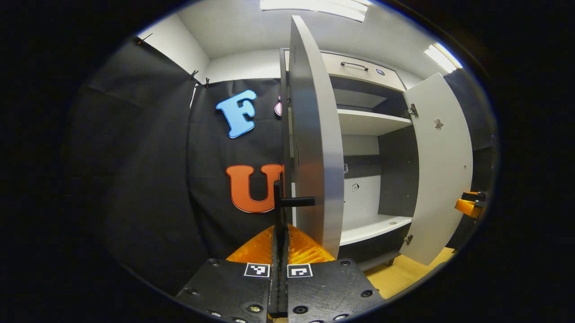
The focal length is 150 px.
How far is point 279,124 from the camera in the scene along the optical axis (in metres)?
0.744

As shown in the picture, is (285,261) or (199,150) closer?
(285,261)

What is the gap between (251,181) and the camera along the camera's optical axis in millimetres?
691

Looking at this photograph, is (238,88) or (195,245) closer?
(195,245)

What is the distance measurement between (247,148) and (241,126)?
0.147m

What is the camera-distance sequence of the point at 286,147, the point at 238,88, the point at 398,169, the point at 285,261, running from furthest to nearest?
the point at 238,88 → the point at 398,169 → the point at 286,147 → the point at 285,261

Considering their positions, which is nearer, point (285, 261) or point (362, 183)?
point (285, 261)

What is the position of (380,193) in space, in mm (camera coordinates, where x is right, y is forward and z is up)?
(490, 620, -176)

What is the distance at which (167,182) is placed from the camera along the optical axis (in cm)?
44.7

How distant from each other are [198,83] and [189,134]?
44.9 centimetres

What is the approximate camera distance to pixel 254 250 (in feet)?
0.289

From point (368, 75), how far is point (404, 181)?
49.1 centimetres

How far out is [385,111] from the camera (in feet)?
1.634

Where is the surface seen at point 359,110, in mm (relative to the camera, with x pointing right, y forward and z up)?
(357, 596, 297)

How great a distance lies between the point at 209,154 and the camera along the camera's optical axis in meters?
0.670

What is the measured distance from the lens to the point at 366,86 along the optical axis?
1.250 ft

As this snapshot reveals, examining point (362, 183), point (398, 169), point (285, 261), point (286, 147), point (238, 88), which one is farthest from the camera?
point (238, 88)

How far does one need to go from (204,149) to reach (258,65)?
85.0cm

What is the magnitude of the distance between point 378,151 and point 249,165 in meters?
0.671

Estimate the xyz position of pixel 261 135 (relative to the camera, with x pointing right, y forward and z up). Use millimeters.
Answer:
(-131, 728, 170)

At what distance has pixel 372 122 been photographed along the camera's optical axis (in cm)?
40.1

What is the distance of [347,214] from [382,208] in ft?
0.667

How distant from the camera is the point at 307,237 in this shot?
111mm
